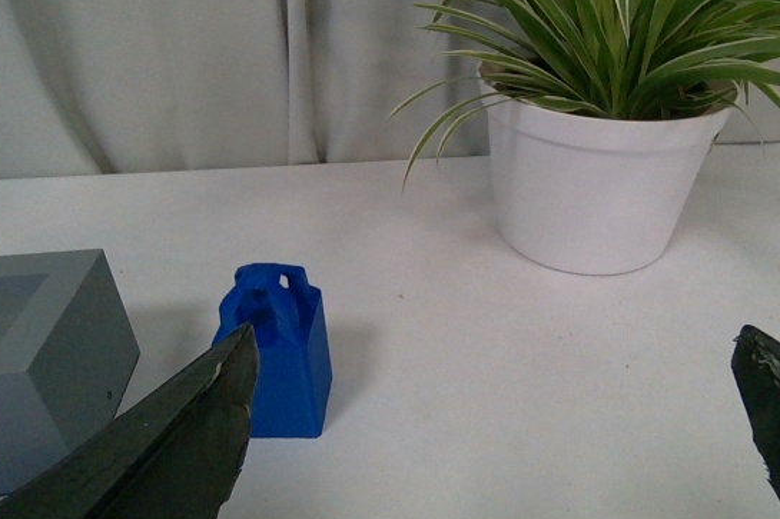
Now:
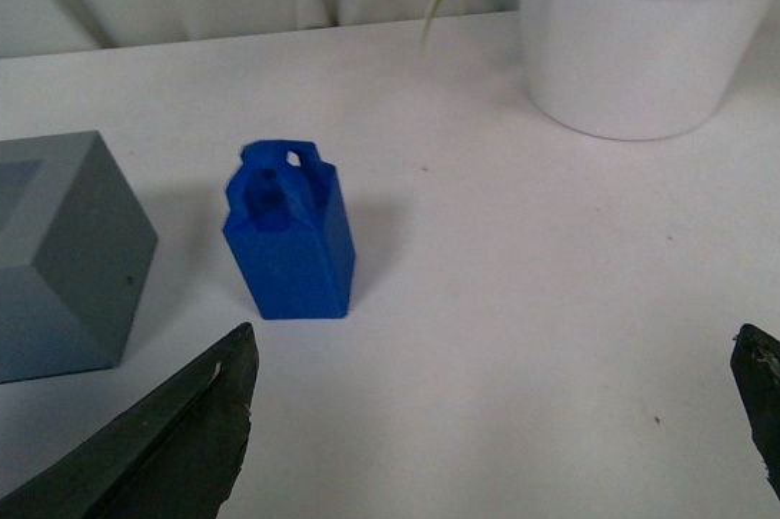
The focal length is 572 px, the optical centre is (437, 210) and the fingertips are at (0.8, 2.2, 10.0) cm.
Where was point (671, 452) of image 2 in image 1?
out of view
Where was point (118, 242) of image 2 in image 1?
[104, 356]
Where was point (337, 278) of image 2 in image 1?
[314, 396]
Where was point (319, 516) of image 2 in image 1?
out of view
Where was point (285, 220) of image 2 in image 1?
[272, 338]
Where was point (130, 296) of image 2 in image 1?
[108, 412]
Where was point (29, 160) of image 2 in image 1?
[33, 274]
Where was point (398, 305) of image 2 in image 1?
[371, 426]
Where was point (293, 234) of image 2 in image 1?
[278, 351]
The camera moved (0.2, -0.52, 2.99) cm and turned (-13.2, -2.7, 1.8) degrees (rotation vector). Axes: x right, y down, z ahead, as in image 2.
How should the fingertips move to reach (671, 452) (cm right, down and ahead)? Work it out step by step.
Match in image 1: out of view, so can't triangulate
Depth ≈ 23.3 cm
Right of the camera ≈ 9.7 cm
Down from the camera ≈ 10.0 cm
Offset = (right, down, depth) − fingertips = (9.7, 10.0, 23.3) − (0.8, 2.2, 10.0) = (8.9, 7.8, 13.3) cm
If I closed now, would that point be between the fingertips? no
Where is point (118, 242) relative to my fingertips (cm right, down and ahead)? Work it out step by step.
Match in image 1: (104, 356)
Lens distortion: small
Corrected for the turn = (104, 356) rotated by (13.2, 2.7, -1.8) degrees = (152, 229)
Disparity in x = 152 − 118 = 34 px
Pixels from centre = 152 − 437 = -285 px
Depth = (focal length × move right − pixels from centre × move ahead) ÷ disparity = (572 × 0.2 − (-285) × 2.99) ÷ 34 = (114.4 − (-852.15)) ÷ 34 = 966.55 ÷ 34 = 28.4 cm
Right of the camera ≈ -16.0 cm
Down from the camera ≈ 1.6 cm
Offset = (right, down, depth) − fingertips = (-16.0, 1.6, 28.4) − (0.8, 2.2, 10.0) = (-16.8, -0.6, 18.4) cm
If I closed now, would that point be between the fingertips? no
